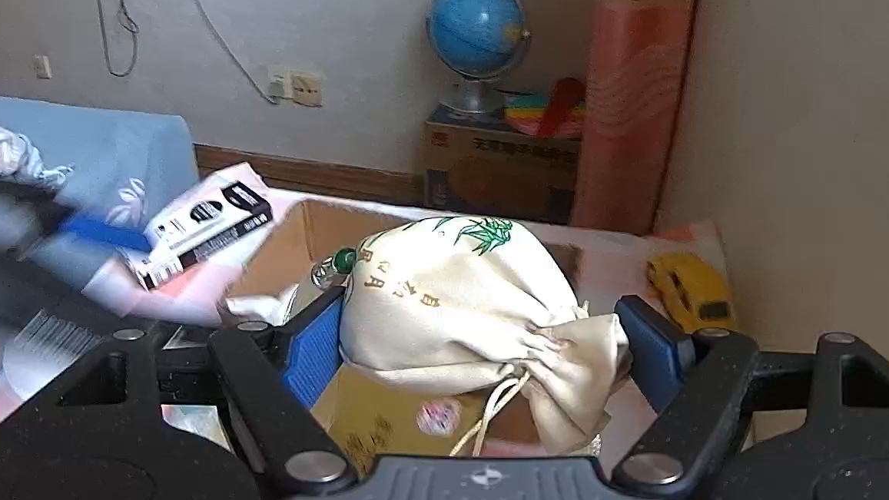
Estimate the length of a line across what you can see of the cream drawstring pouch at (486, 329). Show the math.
Physical size ≈ 4.3 cm
Edges: (432, 393), (550, 255)
Size in the image = √((550 − 432)² + (393 − 255)²) = 182 px
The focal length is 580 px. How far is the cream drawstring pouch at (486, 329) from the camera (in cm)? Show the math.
Depth = focal length × physical size ÷ size in the image = 580 × 4.3 ÷ 182 = 13.7 cm
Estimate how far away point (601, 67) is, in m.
0.859
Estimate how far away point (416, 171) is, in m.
1.504
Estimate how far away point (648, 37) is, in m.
0.821
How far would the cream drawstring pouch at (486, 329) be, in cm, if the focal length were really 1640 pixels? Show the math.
Depth = focal length × physical size ÷ size in the image = 1640 × 4.3 ÷ 182 = 38.7 cm
